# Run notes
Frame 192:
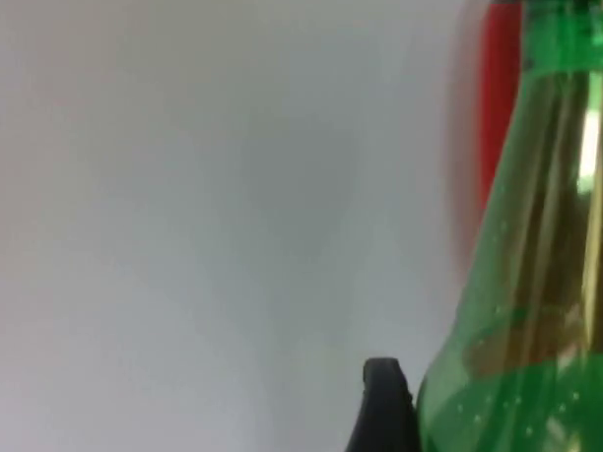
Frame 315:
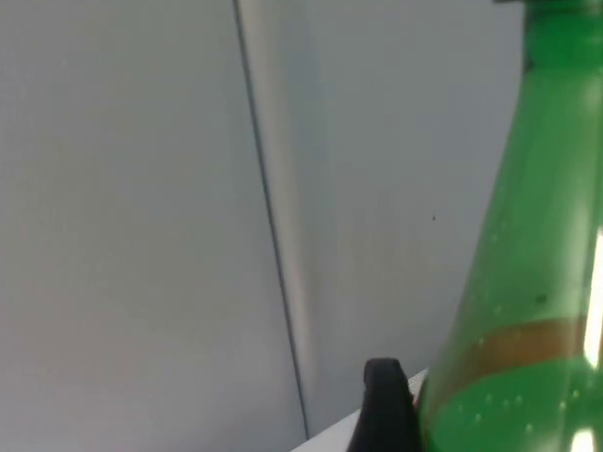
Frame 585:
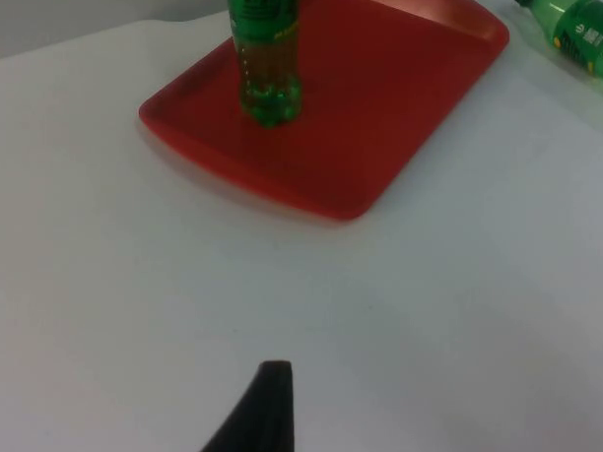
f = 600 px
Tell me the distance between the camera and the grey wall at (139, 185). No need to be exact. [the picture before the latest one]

0.26 meters

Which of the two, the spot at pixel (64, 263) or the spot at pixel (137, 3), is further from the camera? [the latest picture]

the spot at pixel (137, 3)

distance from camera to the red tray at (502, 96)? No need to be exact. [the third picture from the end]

0.25 meters

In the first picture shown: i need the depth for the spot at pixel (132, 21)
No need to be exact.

0.25 meters

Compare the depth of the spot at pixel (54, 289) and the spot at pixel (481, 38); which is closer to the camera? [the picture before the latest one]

the spot at pixel (54, 289)

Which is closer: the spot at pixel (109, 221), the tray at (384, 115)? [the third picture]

the spot at pixel (109, 221)

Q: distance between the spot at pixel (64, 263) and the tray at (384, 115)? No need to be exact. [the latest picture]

0.33 meters

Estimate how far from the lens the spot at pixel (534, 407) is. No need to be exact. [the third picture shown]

0.41 meters

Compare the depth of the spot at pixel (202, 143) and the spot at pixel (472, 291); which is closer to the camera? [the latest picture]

the spot at pixel (472, 291)

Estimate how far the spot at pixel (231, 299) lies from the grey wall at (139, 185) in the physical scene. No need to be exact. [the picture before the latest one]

0.08 meters

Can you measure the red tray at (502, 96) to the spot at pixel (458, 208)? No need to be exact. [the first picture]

0.05 meters

